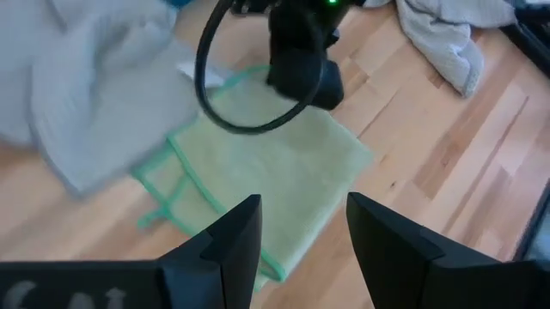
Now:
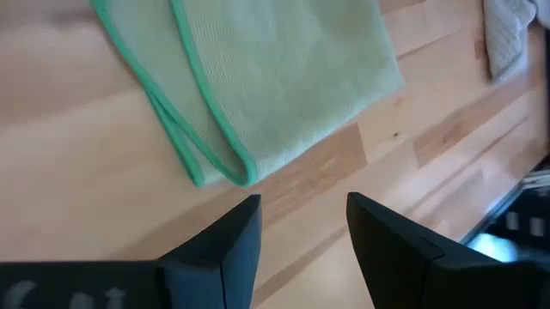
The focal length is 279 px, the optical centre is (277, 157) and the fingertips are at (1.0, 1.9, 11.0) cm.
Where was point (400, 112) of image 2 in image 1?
[389, 165]
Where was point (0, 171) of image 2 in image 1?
out of view
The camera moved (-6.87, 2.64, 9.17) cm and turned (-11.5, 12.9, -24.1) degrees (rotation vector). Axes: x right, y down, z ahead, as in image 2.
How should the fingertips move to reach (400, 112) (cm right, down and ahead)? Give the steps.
In image 1: (389, 165)
Lens distortion: small
Without the rotation = (389, 165) rotated by (11.5, -12.9, 24.1) degrees = (322, 141)
Disparity in x = 322 - 400 = -78 px
Pixels from centre = 322 - 277 = 45 px
Depth = (focal length * move right - pixels from centre * move ahead) / disparity = (279 * (-6.87) - 45 * 9.17) / (-78) = (-1916.73 - 412.65) / (-78) = -2329.38 / (-78) = 29.9 cm
Right of the camera = (x - centre x) * depth / focal length = (400 - 277) * 29.9 / 279 = 13.2 cm
Down from the camera = (y - centre y) * depth / focal length = (112 - 157) * 29.9 / 279 = -4.8 cm
Offset = (right, down, depth) - fingertips = (13.2, -4.8, 29.9) - (1.0, 1.9, 11.0) = (12.2, -6.7, 18.9) cm
Is that point where the fingertips would close? no
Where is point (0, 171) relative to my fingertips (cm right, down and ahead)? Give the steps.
In image 1: out of view, so can't triangulate
Depth by eye ≈ 14.5 cm
Right of the camera ≈ -14.6 cm
Down from the camera ≈ 0.7 cm
Offset = (right, down, depth) - fingertips = (-14.6, 0.7, 14.5) - (1.0, 1.9, 11.0) = (-15.6, -1.2, 3.5) cm
Is that point where the fingertips would close? no
